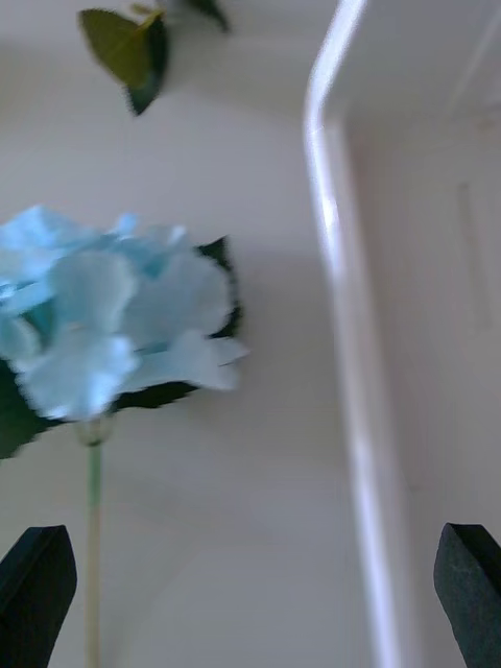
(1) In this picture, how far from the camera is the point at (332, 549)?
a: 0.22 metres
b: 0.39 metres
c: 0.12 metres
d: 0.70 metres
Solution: a
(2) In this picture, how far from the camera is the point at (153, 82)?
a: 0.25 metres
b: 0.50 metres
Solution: a
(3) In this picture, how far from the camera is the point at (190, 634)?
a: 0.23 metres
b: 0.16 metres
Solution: a
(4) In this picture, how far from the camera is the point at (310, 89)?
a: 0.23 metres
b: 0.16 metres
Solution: a
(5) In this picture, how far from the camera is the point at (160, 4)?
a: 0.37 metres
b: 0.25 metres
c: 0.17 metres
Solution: b
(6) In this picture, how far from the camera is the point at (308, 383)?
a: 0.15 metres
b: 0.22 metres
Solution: b
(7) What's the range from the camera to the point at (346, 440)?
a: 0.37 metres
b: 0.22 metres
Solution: b
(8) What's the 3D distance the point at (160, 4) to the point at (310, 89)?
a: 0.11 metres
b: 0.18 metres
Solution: a
